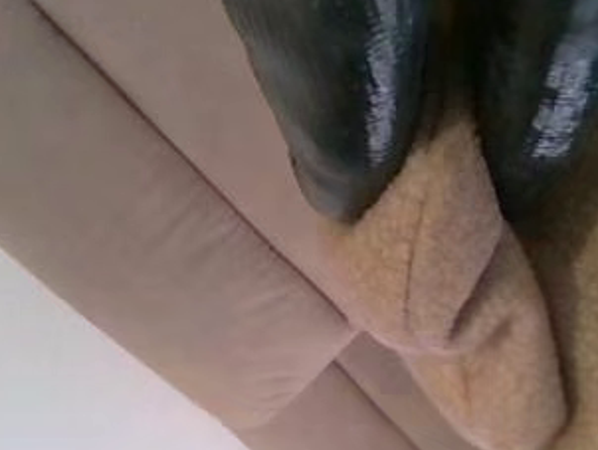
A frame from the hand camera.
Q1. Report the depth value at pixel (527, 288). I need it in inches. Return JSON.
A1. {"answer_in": 3.5}

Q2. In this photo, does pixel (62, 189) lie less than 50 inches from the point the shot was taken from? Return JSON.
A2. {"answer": true}

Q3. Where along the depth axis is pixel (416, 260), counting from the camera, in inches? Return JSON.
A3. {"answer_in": 3.1}

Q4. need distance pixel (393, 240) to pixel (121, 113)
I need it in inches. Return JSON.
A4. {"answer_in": 33.3}

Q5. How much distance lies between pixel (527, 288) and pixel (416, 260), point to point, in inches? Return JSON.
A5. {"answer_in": 0.6}

